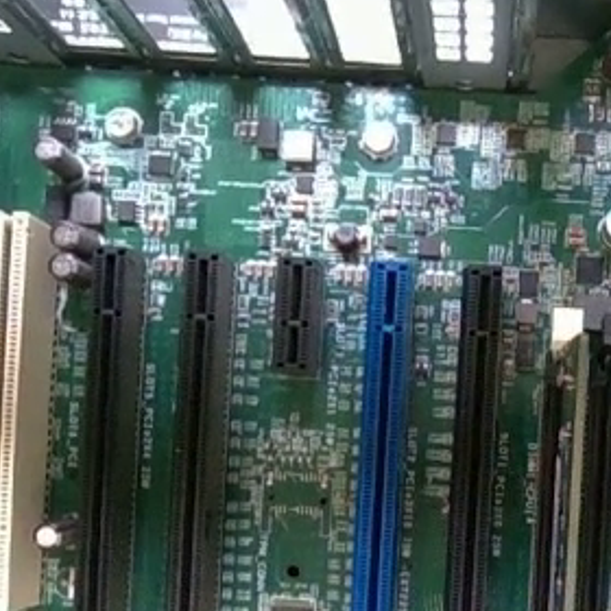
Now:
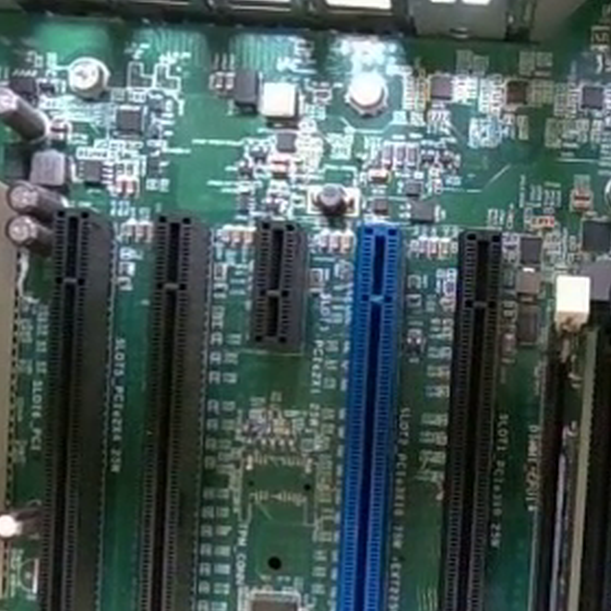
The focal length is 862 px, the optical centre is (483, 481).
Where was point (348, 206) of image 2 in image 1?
[361, 243]
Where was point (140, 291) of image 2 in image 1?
[170, 321]
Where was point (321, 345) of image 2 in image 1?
[336, 370]
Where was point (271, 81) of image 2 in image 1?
[291, 129]
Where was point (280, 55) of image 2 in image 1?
[299, 105]
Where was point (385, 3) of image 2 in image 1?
[396, 59]
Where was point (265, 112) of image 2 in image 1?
[285, 157]
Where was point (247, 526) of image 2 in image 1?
[267, 537]
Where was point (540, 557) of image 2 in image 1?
[538, 565]
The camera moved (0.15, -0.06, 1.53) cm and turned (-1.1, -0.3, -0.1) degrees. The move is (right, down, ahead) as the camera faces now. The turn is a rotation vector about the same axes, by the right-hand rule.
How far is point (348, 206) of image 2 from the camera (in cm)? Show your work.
Same point in image 1: (361, 243)
Lens distortion: small
Corrected for the turn = (361, 243) rotated by (1.1, 0.3, 0.1) degrees = (365, 225)
Shift in y = 225 - 206 = 19 px
Pixels from centre = 225 - 481 = -256 px
Depth = (focal length * move down - pixels from centre * move ahead) / shift = (862 * (-0.06) - (-256) * 1.53) / 19 = (-51.72 - (-391.68)) / 19 = 339.96 / 19 = 17.9 cm
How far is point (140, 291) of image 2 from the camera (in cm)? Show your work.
Same point in image 1: (170, 321)
Lens distortion: small
Corrected for the turn = (170, 321) rotated by (1.1, 0.3, 0.1) degrees = (174, 304)
Shift in x = 174 - 140 = 34 px
Pixels from centre = 174 - 483 = -309 px
Depth = (focal length * move right - pixels from centre * move ahead) / shift = (862 * 0.15 - (-309) * 1.53) / 34 = (129.3 - (-472.77)) / 34 = 602.07 / 34 = 17.7 cm
